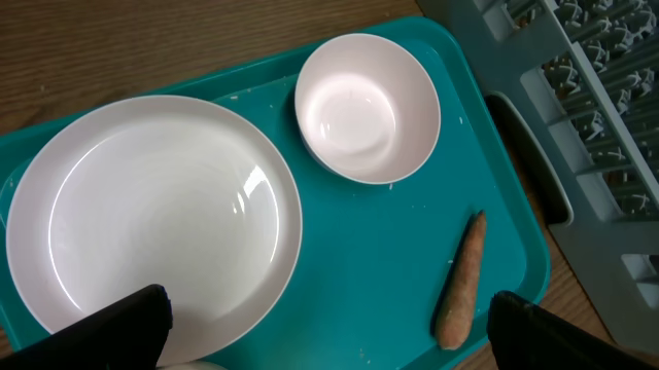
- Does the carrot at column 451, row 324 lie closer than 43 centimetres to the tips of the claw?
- yep
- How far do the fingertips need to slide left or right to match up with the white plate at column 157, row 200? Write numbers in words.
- thirteen centimetres left
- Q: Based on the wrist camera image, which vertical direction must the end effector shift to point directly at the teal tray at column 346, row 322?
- down
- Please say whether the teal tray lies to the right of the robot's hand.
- yep
